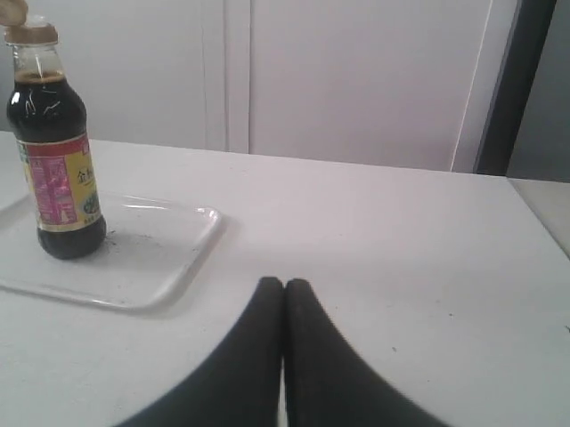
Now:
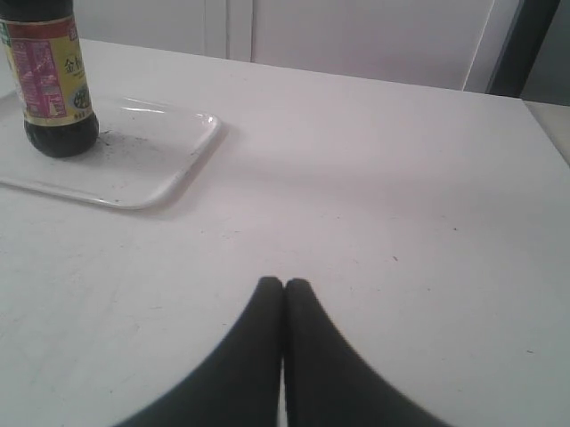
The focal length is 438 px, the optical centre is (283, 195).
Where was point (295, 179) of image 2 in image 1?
[293, 269]
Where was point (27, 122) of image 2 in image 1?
[39, 228]
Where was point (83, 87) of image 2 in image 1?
[93, 194]
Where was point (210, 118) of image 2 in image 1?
[211, 212]
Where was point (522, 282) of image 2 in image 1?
[519, 369]
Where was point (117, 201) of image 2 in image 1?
[122, 302]
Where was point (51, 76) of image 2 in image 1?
[64, 187]
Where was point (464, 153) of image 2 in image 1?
[455, 235]
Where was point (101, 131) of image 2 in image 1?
[109, 231]
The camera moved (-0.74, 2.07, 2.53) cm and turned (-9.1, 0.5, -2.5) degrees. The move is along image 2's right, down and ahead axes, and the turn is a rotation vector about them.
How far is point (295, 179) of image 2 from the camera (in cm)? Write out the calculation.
In image 1: (293, 269)
Lens distortion: small
Corrected for the turn = (293, 269) rotated by (9.1, -0.5, 2.5) degrees = (287, 199)
Shift in y = 199 − 179 = 20 px
Pixels from centre = 199 − 195 = 4 px
Depth = (focal length × move down − pixels from centre × move ahead) ÷ shift = (438 × 2.07 − 4 × 2.53) ÷ 20 = (906.66 − 10.12) ÷ 20 = 896.54 ÷ 20 = 44.8 cm
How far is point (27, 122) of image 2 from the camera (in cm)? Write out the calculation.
In image 1: (39, 228)
Lens distortion: small
Corrected for the turn = (39, 228) rotated by (9.1, -0.5, 2.5) degrees = (34, 147)
Shift in y = 147 − 122 = 25 px
Pixels from centre = 147 − 195 = -48 px
Depth = (focal length × move down − pixels from centre × move ahead) ÷ shift = (438 × 2.07 − (-48) × 2.53) ÷ 25 = (906.66 − (-121.44)) ÷ 25 = 1028.1 ÷ 25 = 41.1 cm
